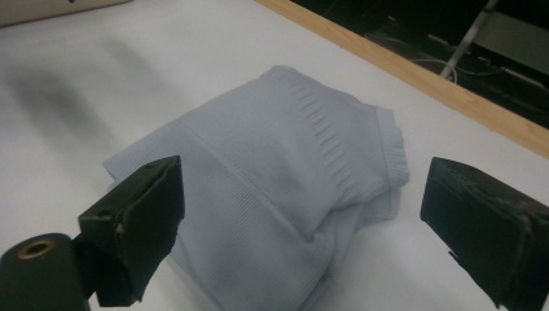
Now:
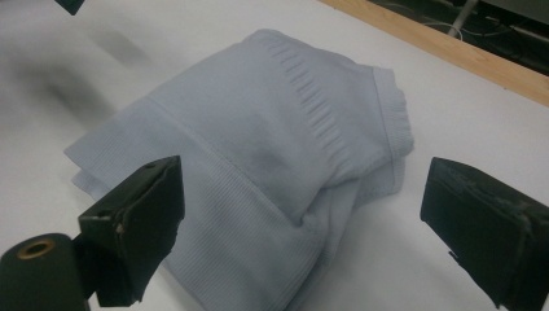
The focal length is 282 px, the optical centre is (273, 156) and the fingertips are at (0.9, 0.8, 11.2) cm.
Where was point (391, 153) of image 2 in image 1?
[390, 183]
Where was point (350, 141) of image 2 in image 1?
[355, 171]
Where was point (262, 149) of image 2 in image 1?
[281, 174]
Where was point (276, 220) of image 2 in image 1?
[290, 235]
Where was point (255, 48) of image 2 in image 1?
[275, 85]
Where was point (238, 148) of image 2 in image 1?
[260, 171]
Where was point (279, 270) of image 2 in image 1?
[291, 279]
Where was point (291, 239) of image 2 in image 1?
[303, 252]
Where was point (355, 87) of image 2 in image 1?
[361, 124]
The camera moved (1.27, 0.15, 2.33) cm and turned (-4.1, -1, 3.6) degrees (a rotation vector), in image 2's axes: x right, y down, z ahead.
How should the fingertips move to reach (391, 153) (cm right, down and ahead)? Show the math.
In image 1: (390, 183)
Lens distortion: small
Corrected for the turn = (390, 183) rotated by (4.1, 1, -3.6) degrees = (396, 155)
Parallax in x = 396 - 391 = 5 px, too small to triangulate
Estimated depth ~ 15.2 cm
Right of the camera = (x - centre x) * depth / focal length = (391 - 273) * 15.2 / 282 = 6.4 cm
Down from the camera = (y - centre y) * depth / focal length = (153 - 156) * 15.2 / 282 = -0.2 cm
From the fingertips = (right, down, depth) - fingertips = (6.4, -0.2, 15.2) - (0.9, 0.8, 11.2) = (5.5, -1.0, 4.0) cm
Between the fingers? no
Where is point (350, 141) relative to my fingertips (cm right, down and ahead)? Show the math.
In image 1: (355, 171)
Lens distortion: small
Corrected for the turn = (355, 171) rotated by (4.1, 1, -3.6) degrees = (360, 145)
Parallax in x = 360 - 350 = 10 px
Pixels from centre = 360 - 273 = 87 px
Depth = (focal length * move right - pixels from centre * move ahead) / parallax = (282 * 1.27 - 87 * 2.33) / 10 = (358.14 - 202.71) / 10 = 155.43 / 10 = 15.5 cm
Right of the camera = (x - centre x) * depth / focal length = (350 - 273) * 15.5 / 282 = 4.2 cm
Down from the camera = (y - centre y) * depth / focal length = (141 - 156) * 15.5 / 282 = -0.8 cm
From the fingertips = (right, down, depth) - fingertips = (4.2, -0.8, 15.5) - (0.9, 0.8, 11.2) = (3.3, -1.6, 4.3) cm
Between the fingers? no
